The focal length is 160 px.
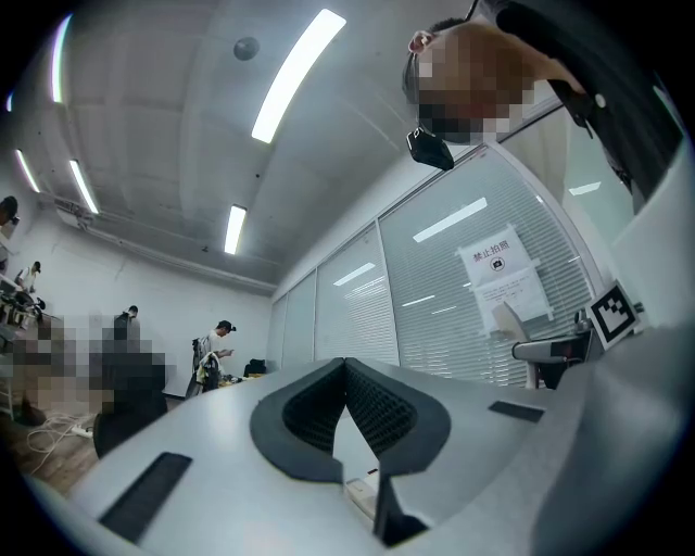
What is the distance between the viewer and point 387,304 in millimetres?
1131

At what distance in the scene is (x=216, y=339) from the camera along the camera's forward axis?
1892 mm

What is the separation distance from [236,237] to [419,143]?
2.737 m

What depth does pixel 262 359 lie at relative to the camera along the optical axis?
3.346m

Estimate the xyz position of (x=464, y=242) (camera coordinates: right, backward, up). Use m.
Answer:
(0.674, -0.794, 0.198)

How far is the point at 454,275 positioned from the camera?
807mm

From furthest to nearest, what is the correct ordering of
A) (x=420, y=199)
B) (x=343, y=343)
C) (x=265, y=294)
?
(x=265, y=294)
(x=343, y=343)
(x=420, y=199)

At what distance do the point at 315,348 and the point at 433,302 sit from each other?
1375 mm

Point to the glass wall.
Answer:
(457,216)

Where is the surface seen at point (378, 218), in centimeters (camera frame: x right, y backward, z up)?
(30.8, -143.4, 54.1)

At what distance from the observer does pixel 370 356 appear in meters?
1.115

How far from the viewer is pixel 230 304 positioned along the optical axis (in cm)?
335.5

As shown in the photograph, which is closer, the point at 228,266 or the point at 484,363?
the point at 484,363

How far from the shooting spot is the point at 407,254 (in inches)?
43.53

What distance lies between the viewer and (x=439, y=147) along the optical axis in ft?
0.611

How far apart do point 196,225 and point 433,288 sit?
4501 millimetres

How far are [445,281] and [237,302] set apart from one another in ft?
13.505
